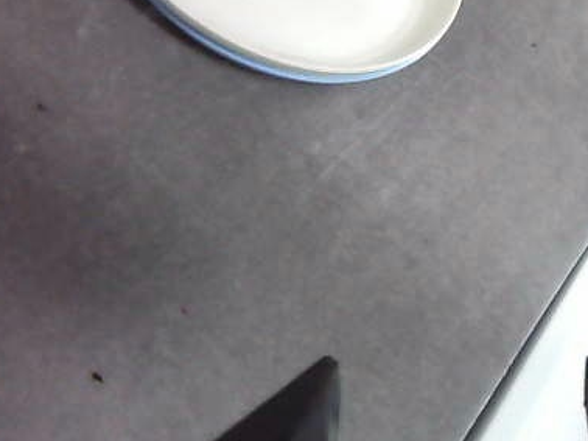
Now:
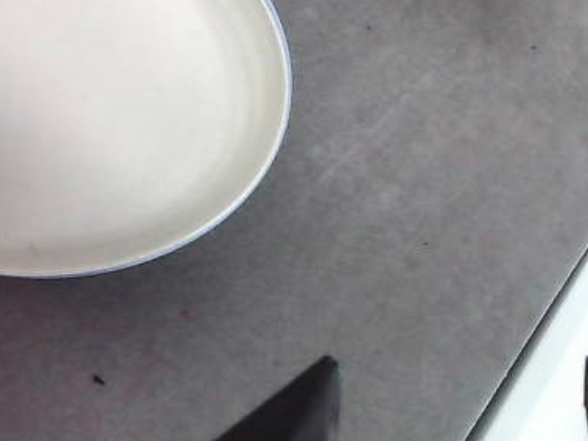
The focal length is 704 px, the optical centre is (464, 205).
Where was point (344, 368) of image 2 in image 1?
[344, 367]
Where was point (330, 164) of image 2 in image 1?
[330, 161]
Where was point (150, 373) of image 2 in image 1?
[149, 371]
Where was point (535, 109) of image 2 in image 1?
[536, 107]
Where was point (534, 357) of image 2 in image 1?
[534, 356]
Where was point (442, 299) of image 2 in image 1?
[442, 298]
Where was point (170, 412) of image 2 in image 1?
[169, 410]
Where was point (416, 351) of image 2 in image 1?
[415, 349]
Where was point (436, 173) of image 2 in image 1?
[436, 171]
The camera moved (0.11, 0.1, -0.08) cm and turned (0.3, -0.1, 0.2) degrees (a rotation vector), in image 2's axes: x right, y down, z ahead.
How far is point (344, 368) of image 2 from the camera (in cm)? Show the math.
Same point in image 1: (344, 367)
Lens distortion: small
Corrected for the turn = (344, 367) rotated by (-0.3, 0.1, -0.2) degrees = (346, 371)
Parallax in y = 371 - 368 = 3 px, too small to triangulate
Estimated depth ≈ 34.5 cm
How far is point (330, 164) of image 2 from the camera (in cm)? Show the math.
Same point in image 1: (330, 161)
Lens distortion: small
Corrected for the turn = (330, 161) rotated by (-0.3, 0.1, -0.2) degrees = (331, 165)
Parallax in x = 331 - 330 = 1 px, too small to triangulate
Estimated depth ≈ 37.5 cm
